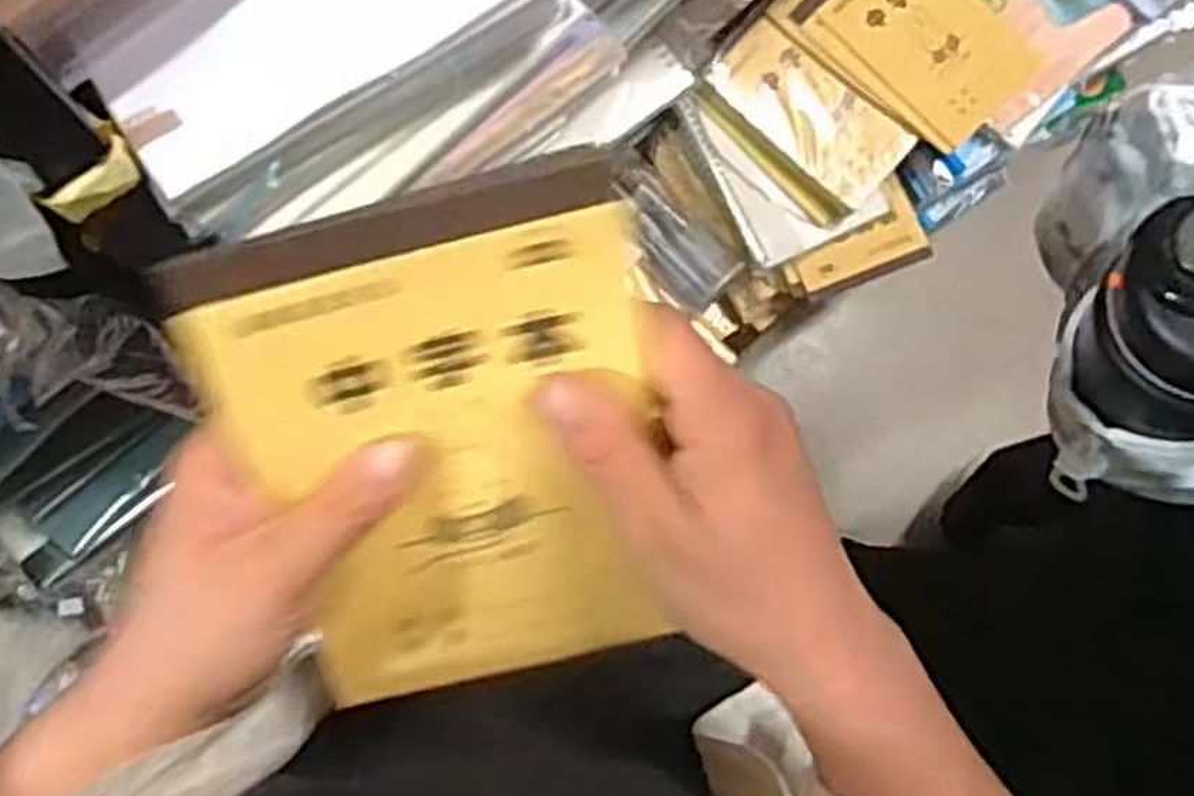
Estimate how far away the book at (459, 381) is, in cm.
34.4
